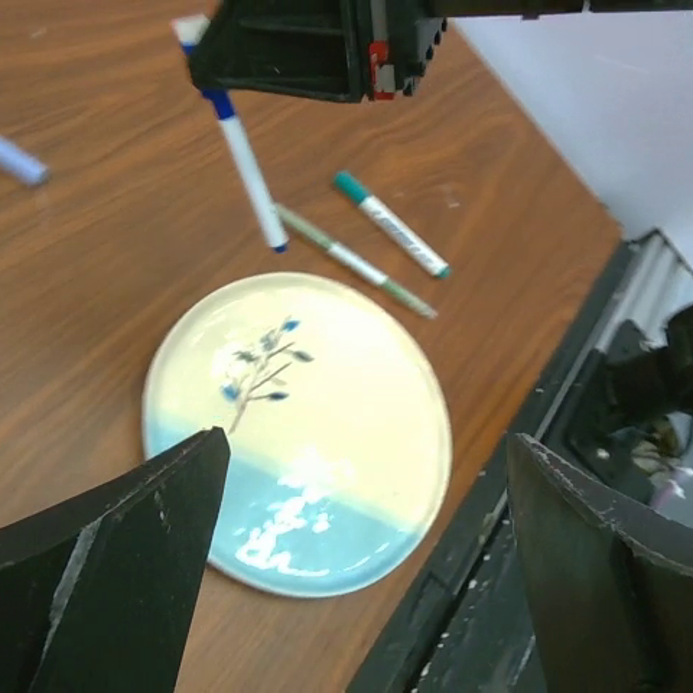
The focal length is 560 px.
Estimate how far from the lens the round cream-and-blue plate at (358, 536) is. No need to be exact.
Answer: 14 in.
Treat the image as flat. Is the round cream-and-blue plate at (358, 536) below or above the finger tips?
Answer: Below.
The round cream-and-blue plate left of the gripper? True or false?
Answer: True.
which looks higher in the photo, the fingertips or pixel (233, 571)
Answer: The fingertips.
